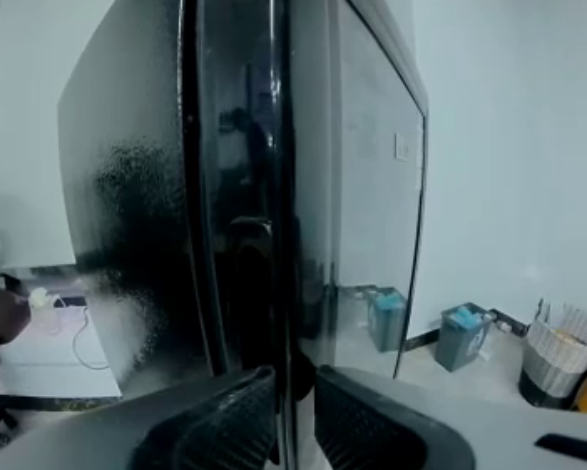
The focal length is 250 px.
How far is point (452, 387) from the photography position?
0.954 meters

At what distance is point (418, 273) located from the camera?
1.107m

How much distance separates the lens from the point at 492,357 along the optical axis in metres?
1.086

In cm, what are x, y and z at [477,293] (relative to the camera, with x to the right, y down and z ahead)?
(110.2, 34.7, 129.2)

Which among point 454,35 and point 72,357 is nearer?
point 72,357

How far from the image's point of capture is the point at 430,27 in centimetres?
83.5

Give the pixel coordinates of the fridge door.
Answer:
(362, 198)

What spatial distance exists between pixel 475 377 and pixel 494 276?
0.651 meters

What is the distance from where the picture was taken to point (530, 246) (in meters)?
1.382

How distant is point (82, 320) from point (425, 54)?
5.940ft

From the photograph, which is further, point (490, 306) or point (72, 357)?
point (490, 306)

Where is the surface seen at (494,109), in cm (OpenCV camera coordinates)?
(104.3, -66.2, 103.5)

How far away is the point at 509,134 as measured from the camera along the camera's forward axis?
3.626 feet

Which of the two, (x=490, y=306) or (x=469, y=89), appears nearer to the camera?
(x=469, y=89)

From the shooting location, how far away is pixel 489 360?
3.512ft

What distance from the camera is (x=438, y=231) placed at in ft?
3.553

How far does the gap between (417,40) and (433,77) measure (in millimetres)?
170

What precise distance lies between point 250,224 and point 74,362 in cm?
117.5
